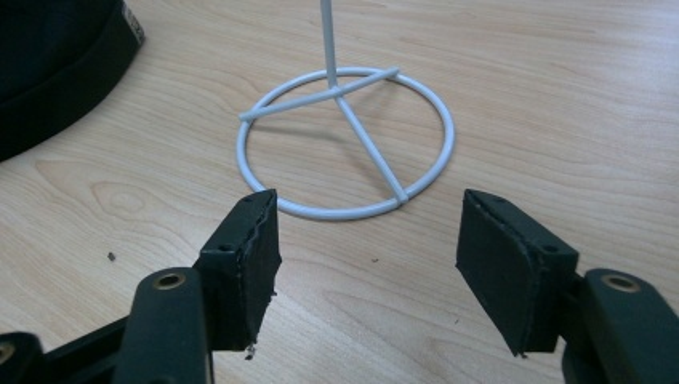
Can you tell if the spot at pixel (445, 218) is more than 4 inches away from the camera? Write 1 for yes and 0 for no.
1
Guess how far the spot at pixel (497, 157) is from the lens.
0.199 metres
